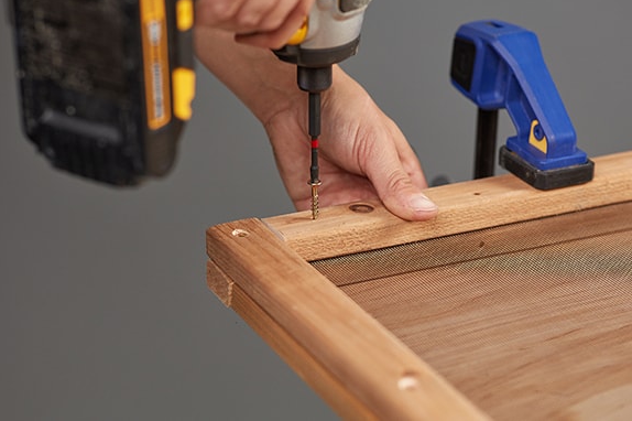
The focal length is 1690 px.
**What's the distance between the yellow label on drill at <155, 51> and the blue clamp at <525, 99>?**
31.4 centimeters or so.

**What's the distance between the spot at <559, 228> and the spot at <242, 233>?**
18.4 centimeters or so.

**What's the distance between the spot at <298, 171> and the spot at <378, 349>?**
30.8 centimeters or so.

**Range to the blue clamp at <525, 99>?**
99.1 centimeters or so.

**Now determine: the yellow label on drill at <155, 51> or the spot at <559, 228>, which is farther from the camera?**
The spot at <559, 228>, it's more distant.

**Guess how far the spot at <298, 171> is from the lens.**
Depth: 107.8 centimeters.

